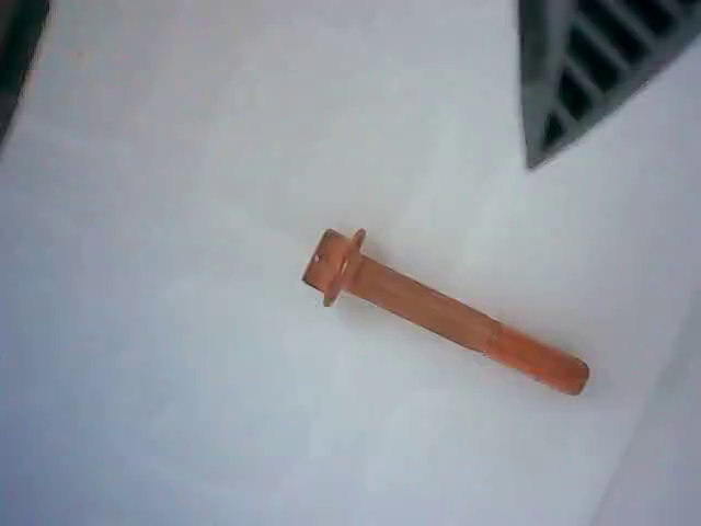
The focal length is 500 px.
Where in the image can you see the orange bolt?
[438, 312]

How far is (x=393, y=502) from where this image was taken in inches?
9.43
